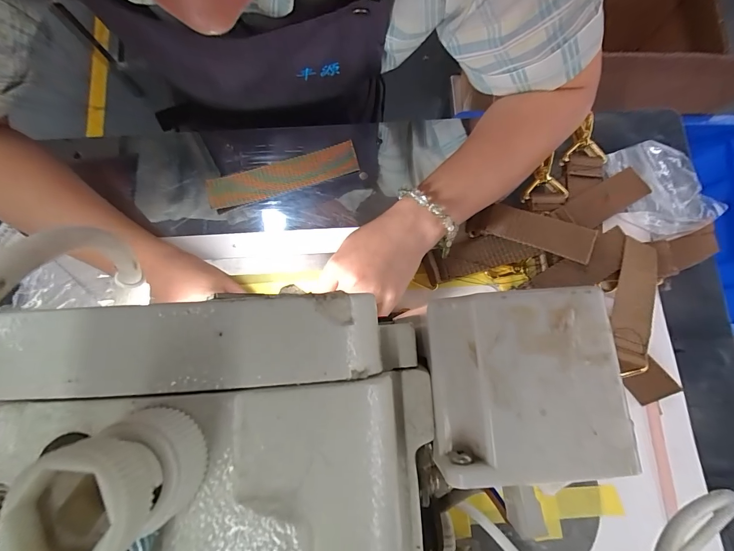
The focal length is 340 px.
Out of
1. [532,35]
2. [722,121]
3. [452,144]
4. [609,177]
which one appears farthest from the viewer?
[722,121]

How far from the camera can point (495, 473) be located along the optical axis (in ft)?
0.245

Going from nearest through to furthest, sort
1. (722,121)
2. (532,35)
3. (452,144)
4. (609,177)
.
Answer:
(532,35), (609,177), (452,144), (722,121)

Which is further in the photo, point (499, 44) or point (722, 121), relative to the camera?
point (722, 121)

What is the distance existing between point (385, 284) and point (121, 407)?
22.8 centimetres

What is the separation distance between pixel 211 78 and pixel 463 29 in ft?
0.683

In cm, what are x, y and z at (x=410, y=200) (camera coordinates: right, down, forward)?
(3.8, -6.5, 29.5)

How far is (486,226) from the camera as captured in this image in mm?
330

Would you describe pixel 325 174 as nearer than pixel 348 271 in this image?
No

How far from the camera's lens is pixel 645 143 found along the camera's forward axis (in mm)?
362

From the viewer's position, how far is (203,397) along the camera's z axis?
0.220 feet

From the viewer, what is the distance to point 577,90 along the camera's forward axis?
29.8 cm

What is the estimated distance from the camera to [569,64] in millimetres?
274

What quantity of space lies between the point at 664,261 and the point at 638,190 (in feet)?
0.283

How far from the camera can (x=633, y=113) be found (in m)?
0.373

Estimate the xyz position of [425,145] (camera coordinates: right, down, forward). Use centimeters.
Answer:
(7.7, -17.3, 44.9)

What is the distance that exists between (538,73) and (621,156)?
0.159 m

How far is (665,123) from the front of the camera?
1.199ft

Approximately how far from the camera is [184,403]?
2.62 inches

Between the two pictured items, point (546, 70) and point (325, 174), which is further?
point (325, 174)

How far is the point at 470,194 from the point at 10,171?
383mm

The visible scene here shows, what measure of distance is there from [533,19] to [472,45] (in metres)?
0.049

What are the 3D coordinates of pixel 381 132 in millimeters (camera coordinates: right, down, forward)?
(18, -181, 427)
